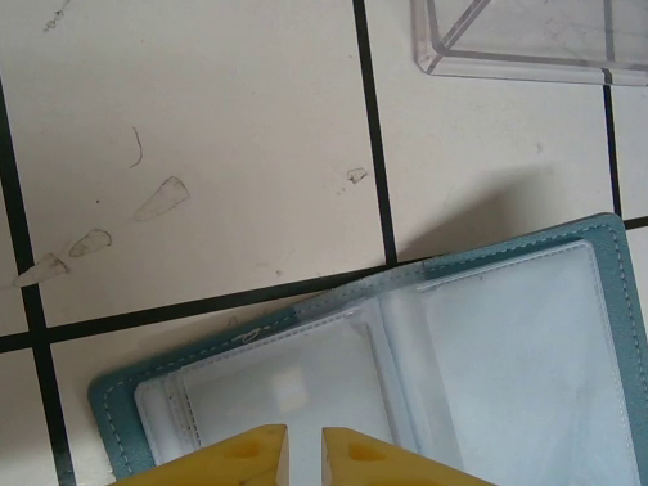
The difference in camera distance, the surface at (451, 181) minus the surface at (67, 396), is 4.6 centimetres.
The camera sees the surface at (26, 196) at a depth of 11.9 centimetres.
The distance from the camera to the surface at (336, 86) is 15.1 centimetres.
Of the surface at (567, 220) and the surface at (208, 373), the camera is closer to the surface at (208, 373).
The z-distance from the camera to the surface at (507, 14) is 17.4 centimetres.
The vector from the surface at (26, 196) to the surface at (507, 14) has a length of 15.7 centimetres.
The distance from the surface at (208, 373) to the surface at (336, 86) is 8.9 centimetres.
